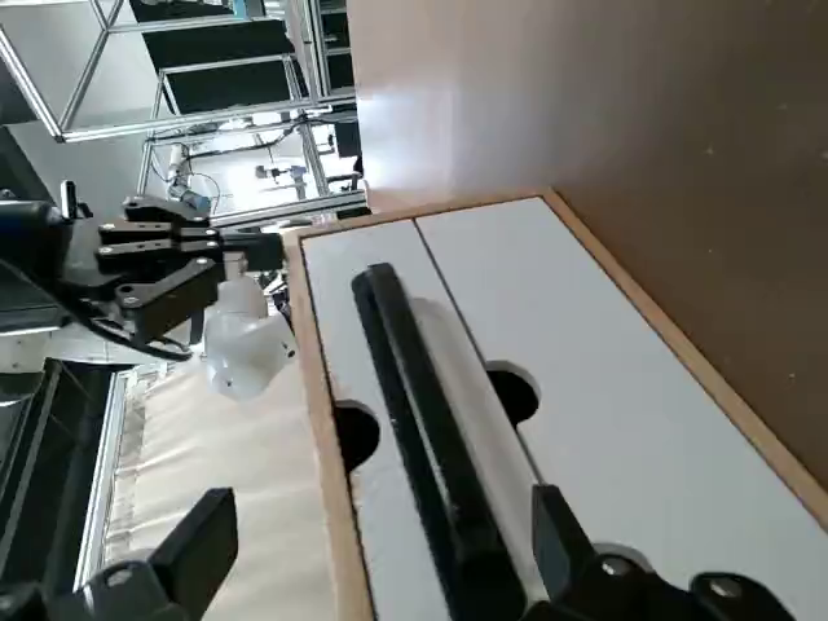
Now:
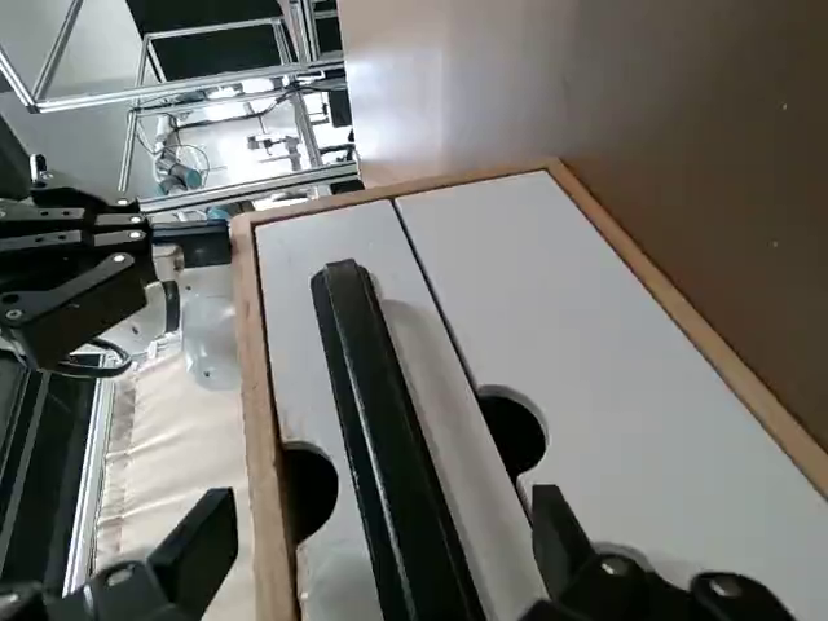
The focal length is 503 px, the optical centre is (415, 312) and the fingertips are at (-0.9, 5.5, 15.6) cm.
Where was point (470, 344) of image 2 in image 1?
[480, 332]
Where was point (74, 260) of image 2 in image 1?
[167, 263]
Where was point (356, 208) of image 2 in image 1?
[382, 226]
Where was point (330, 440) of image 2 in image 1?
[373, 400]
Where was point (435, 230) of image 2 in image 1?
[449, 246]
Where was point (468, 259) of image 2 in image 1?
[477, 268]
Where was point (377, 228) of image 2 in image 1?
[401, 242]
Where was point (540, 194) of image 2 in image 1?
[535, 218]
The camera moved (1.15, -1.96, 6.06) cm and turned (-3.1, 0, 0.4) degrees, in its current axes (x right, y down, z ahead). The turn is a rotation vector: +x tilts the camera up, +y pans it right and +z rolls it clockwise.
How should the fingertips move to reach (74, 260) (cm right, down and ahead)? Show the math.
In image 1: (167, 263)
Lens distortion: small
Corrected for the turn = (167, 263) rotated by (3.1, 0, -0.4) degrees = (165, 237)
Disparity in x = 165 - 74 = 91 px
Pixels from centre = 165 - 415 = -250 px
Depth = (focal length × move right - pixels from centre × move ahead) / disparity = (503 × 1.15 - (-250) × 6.06) / 91 = (578.45 - (-1515)) / 91 = 2093.45 / 91 = 23.0 cm
Right of the camera ≈ -15.8 cm
Down from the camera ≈ -2.4 cm
Offset = (right, down, depth) - fingertips = (-15.8, -2.4, 23.0) - (-0.9, 5.5, 15.6) = (-14.9, -7.9, 7.4) cm
If I closed now, would that point be between the fingertips? no
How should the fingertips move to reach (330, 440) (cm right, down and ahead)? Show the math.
In image 1: (373, 400)
Lens distortion: small
Corrected for the turn = (373, 400) rotated by (3.1, 0, -0.4) degrees = (374, 372)
Disparity in y = 372 - 440 = -68 px
Pixels from centre = 372 - 312 = 60 px
Depth = (focal length × move down - pixels from centre × move ahead) / disparity = (503 × (-1.96) - 60 × 6.06) / (-68) = (-985.88 - 363.6) / (-68) = -1349.48 / (-68) = 19.8 cm
Right of the camera = (x - centre x) × depth / focal length = (330 - 415) × 19.8 / 503 = -3.3 cm
Down from the camera = (y - centre y) × depth / focal length = (440 - 312) × 19.8 / 503 = 5.0 cm
Offset = (right, down, depth) - fingertips = (-3.3, 5.0, 19.8) - (-0.9, 5.5, 15.6) = (-2.4, -0.5, 4.2) cm
If I closed now, would that point be between the fingertips? no
